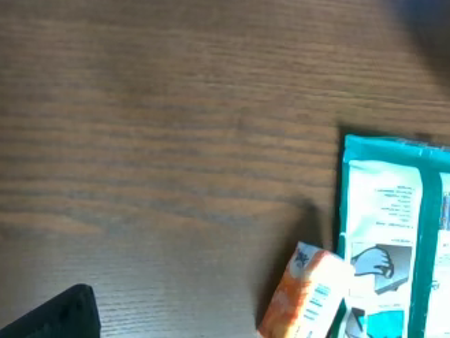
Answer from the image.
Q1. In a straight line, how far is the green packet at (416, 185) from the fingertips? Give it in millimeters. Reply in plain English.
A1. Close to 267 millimetres.

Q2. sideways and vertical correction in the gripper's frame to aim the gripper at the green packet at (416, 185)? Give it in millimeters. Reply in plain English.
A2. Move 99 millimetres right and 98 millimetres down.

